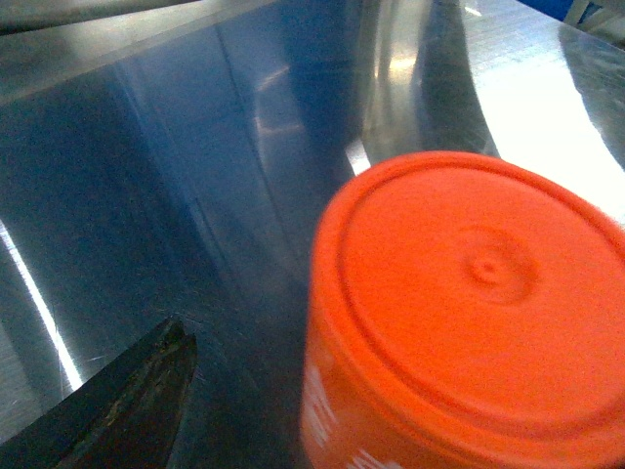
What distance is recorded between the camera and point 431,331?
54 millimetres

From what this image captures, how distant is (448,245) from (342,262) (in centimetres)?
1.7

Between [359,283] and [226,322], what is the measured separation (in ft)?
0.287

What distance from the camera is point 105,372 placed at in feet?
0.244

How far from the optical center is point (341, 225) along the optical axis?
0.201ft

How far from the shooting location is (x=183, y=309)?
5.43 inches

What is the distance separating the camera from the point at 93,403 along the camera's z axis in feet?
0.218

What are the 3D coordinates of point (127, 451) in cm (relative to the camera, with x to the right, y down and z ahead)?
(-3.4, 3.7, 6.9)

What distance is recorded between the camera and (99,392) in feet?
0.227

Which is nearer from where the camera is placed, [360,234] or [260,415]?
[360,234]

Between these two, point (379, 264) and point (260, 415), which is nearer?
point (379, 264)

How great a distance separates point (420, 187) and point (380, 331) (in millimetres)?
26

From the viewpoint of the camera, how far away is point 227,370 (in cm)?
12.0

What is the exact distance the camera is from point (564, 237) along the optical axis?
2.40 inches

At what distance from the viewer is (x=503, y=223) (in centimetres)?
6.2

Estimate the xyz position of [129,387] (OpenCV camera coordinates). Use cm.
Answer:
(-3.4, 2.6, 7.1)

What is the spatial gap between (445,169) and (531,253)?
0.063ft

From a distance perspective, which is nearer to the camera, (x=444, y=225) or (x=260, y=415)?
(x=444, y=225)

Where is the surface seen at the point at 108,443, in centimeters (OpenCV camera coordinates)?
(-3.4, 3.2, 6.4)

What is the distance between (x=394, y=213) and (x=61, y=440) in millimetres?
62

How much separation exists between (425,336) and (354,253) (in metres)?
0.015
